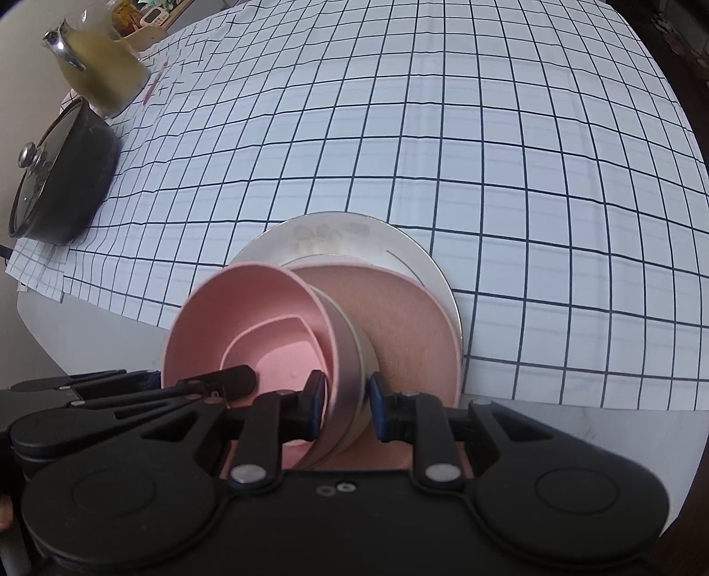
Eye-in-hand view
The photo places the pink plate at column 411, row 319 at a depth of 203mm.
Of the white flowered plate at column 336, row 234 and the small squarish pink bowl at column 278, row 349, the one in front from the camera's view is the small squarish pink bowl.
The z-distance from the camera to the tablecloth at column 487, row 155 is 254mm.
In this image, the depth of the surface at column 509, row 125 is roughly 254mm.
